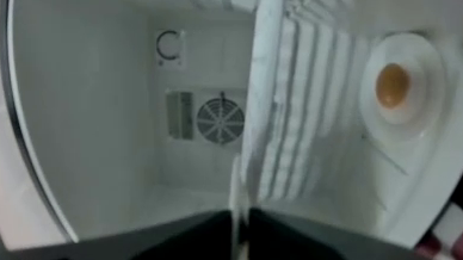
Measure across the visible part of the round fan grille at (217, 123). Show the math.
True size ≈ 7.9 cm
Endpoints: (204, 137), (236, 105)
Apparent size = √((236 - 204)² + (137 - 105)²) = 45 px
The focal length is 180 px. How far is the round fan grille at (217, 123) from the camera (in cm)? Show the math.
Depth = focal length · true size / apparent size = 180 · 7.9 / 45 = 31.6 cm
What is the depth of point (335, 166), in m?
0.334
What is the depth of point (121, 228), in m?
0.225
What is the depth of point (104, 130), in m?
0.193
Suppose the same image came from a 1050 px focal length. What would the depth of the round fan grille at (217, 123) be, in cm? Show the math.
Depth = focal length · true size / apparent size = 1050 · 7.9 / 45 = 184.3 cm
